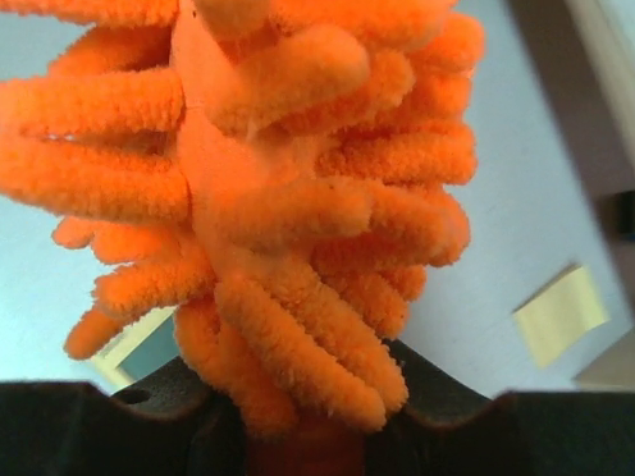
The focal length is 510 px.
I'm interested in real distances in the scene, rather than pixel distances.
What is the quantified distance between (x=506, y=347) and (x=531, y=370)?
31 millimetres

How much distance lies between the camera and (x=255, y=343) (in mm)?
78

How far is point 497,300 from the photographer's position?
1.247 feet

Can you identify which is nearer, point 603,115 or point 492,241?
point 492,241

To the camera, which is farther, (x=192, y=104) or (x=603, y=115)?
(x=603, y=115)

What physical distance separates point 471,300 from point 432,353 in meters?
0.052

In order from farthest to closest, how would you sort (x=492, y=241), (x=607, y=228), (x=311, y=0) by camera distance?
(x=607, y=228) > (x=492, y=241) > (x=311, y=0)

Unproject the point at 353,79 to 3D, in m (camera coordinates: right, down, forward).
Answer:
(0.005, -0.021, 0.067)

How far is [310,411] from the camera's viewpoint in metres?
0.082

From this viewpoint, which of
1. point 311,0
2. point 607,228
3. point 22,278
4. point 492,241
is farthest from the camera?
point 607,228

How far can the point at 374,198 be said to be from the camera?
7.7 cm

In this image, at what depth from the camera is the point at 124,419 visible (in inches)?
1.68

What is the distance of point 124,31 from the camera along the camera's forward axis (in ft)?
0.256

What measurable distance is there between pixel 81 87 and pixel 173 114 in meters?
0.013

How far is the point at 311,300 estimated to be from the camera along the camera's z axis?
0.079 m

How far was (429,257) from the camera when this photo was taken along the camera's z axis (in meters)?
0.080

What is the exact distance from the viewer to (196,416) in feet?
0.232

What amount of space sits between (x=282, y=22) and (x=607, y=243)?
0.448 m

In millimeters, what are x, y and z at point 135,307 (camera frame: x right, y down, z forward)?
(-30, 11, 82)

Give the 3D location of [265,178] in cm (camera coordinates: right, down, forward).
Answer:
(-0.8, -0.9, 7.5)

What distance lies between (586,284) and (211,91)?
1.343ft
